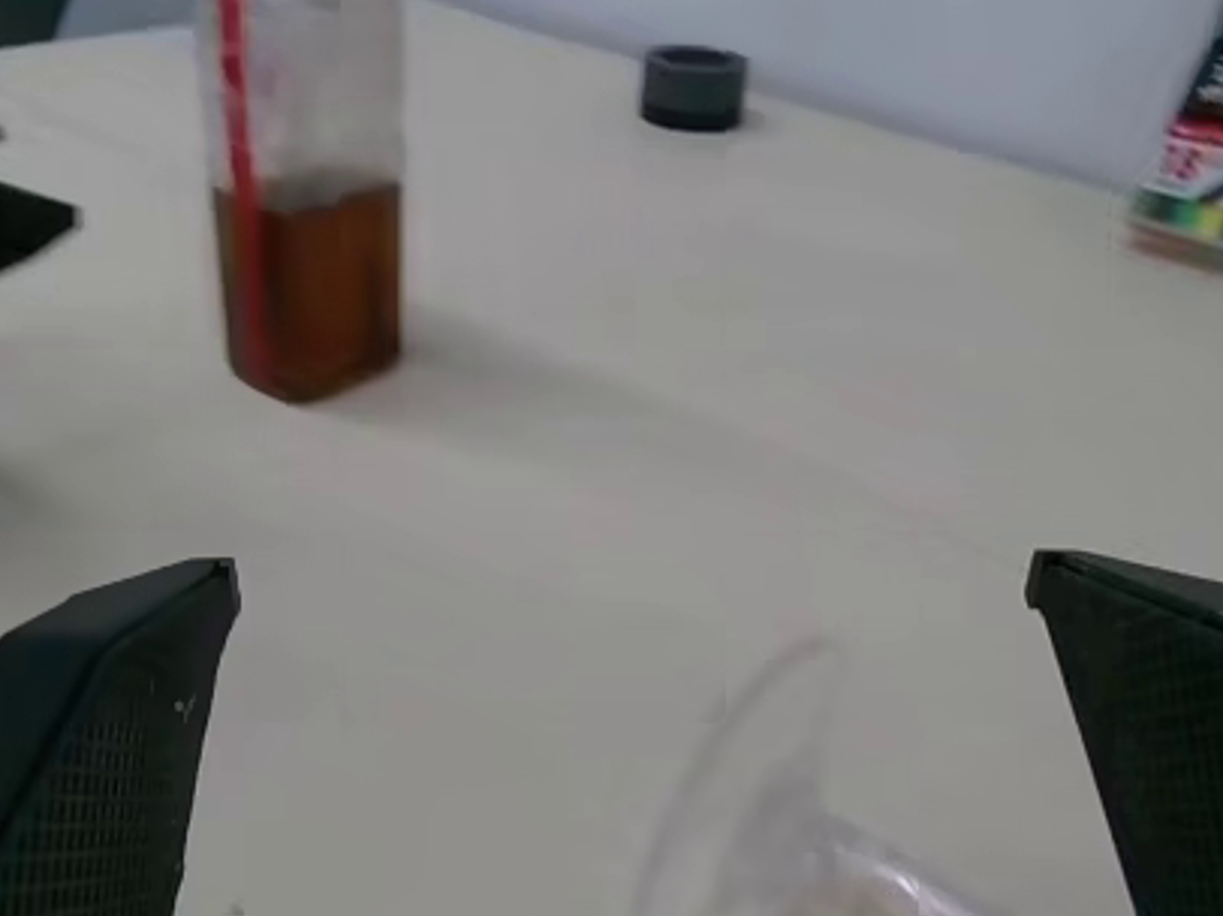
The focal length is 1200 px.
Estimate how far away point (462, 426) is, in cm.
39.3
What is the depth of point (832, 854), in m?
0.25
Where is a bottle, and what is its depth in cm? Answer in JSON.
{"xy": [302, 61], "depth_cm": 35.4}
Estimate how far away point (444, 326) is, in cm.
45.5
